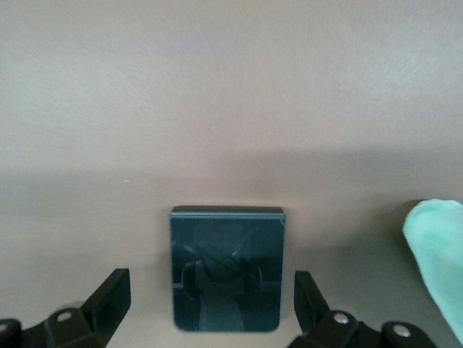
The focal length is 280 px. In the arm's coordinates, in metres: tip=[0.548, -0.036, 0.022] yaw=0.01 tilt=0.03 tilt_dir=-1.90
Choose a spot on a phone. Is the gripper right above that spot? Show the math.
Phone: at (226, 268)
Spot straight below the gripper: (216, 264)
Error right in the picture ≈ 0.007 m
Error up in the picture ≈ -0.003 m
Picture right, in the arm's axes = (cos(yaw), sin(yaw)) = (cos(0.01), sin(0.01)) = (1.000, 0.010)
Picture up, in the arm's axes = (-sin(yaw), cos(yaw)) = (-0.010, 1.000)
Move = error right × picture right + error up × picture up = 0.007 × (1.000, 0.010) + (-0.003) × (-0.010, 1.000) = (0.007, -0.003) m
Goal = tip + move = (0.548, -0.036) + (0.007, -0.003) = (0.555, -0.039) m
Distance to move = √(0.007² + (-0.003)²) = 0.008 m
Lined up (within 0.02 m)? 0.008 < 0.02, so yes
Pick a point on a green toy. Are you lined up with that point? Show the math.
Green toy: at (440, 253)
Spot straight below the gripper: (216, 264)
Error right in the picture ≈ 0.125 m
Error up in the picture ≈ 0.017 m
Picture right, in the arm's axes = (cos(yaw), sin(yaw)) = (cos(0.01), sin(0.01)) = (1.000, 0.010)
Picture up, in the arm's axes = (-sin(yaw), cos(yaw)) = (-0.010, 1.000)
Move = error right × picture right + error up × picture up = 0.125 × (1.000, 0.010) + 0.017 × (-0.010, 1.000) = (0.125, 0.018) m
Goal = tip + move = (0.548, -0.036) + (0.125, 0.018) = (0.673, -0.018) m
Distance to move = √(0.125² + 0.018²) = 0.126 m
Lined up (within 0.02 m)? 0.126 ≥ 0.02, so no
